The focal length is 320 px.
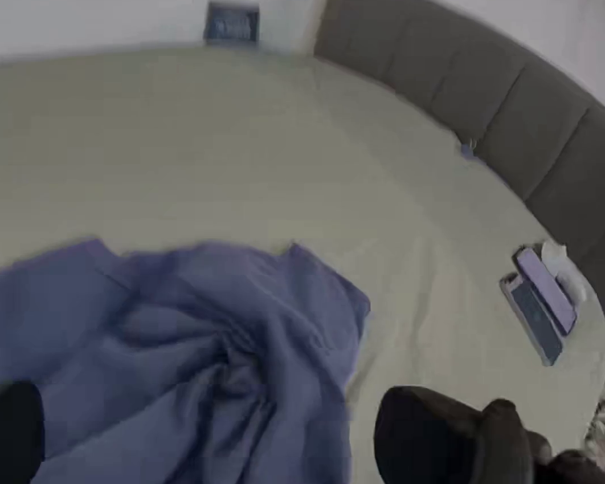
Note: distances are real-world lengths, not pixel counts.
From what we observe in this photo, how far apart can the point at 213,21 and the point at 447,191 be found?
2.588 ft

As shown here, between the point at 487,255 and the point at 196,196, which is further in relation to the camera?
the point at 487,255

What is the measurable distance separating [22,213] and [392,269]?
397 millimetres

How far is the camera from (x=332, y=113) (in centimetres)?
60.1

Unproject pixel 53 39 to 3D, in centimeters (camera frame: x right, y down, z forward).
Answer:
(-58.0, -52.6, 53.0)

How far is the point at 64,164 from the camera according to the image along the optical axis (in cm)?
29.7

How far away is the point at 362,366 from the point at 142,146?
355 millimetres

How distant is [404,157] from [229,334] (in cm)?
46.6

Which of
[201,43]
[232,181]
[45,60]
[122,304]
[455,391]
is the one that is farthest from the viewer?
[201,43]

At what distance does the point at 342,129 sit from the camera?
1.823 ft

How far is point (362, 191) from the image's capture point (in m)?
0.440

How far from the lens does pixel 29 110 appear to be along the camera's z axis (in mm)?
350

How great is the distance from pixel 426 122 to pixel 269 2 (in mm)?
622

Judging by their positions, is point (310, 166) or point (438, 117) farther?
point (438, 117)

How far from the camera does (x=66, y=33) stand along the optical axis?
544mm

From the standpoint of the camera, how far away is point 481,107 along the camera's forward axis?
0.623 meters

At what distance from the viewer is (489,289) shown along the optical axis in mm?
402

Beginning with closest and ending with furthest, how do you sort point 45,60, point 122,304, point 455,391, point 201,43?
point 122,304 < point 455,391 < point 45,60 < point 201,43

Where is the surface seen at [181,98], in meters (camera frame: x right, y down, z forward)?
(-0.195, -0.248, 0.487)

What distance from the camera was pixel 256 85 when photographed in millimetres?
612

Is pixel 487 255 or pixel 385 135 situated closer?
pixel 487 255

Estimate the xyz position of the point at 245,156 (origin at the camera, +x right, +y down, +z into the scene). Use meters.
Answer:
(-0.073, -0.113, 0.413)

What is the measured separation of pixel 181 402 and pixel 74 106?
0.477 meters
